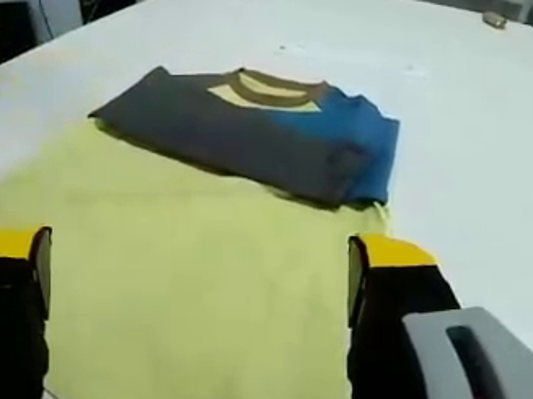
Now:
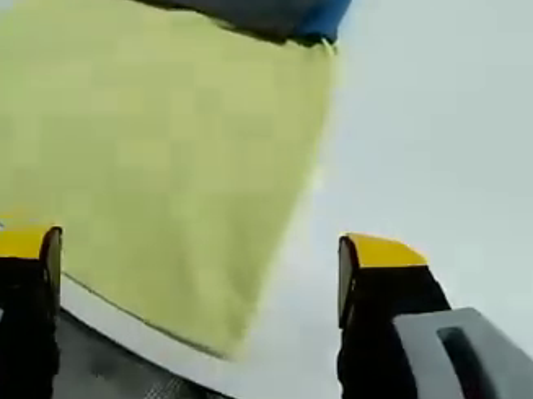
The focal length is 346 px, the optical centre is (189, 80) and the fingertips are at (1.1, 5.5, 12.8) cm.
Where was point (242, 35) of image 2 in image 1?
[295, 203]
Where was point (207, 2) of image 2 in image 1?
[258, 168]
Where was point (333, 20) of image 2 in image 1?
[381, 180]
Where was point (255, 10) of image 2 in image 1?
[305, 175]
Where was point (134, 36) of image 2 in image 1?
[184, 203]
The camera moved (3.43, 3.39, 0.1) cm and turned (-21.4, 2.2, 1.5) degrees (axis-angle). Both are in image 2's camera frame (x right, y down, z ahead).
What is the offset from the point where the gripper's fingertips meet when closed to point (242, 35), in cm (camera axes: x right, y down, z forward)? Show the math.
Match in image 1: (295, 203)
Lens distortion: too large to triangulate
Estimated depth: about 29.0 cm
Right of the camera = (x - centre x) * depth / focal length = (242 - 189) * 29.0 / 346 = 4.4 cm
Down from the camera = (y - centre y) * depth / focal length = (35 - 80) * 29.0 / 346 = -3.8 cm
Offset = (right, down, depth) - fingertips = (4.4, -3.8, 29.0) - (1.1, 5.5, 12.8) = (3.3, -9.3, 16.2) cm
Between the fingers? no
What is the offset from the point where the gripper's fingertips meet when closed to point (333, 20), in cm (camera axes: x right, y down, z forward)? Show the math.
Match in image 1: (381, 180)
Lens distortion: too large to triangulate
Estimated depth: about 27.9 cm
Right of the camera: about 12.5 cm
Down from the camera: about -5.2 cm
Offset = (right, down, depth) - fingertips = (12.5, -5.2, 27.9) - (1.1, 5.5, 12.8) = (11.4, -10.7, 15.1) cm
Between the fingers? no
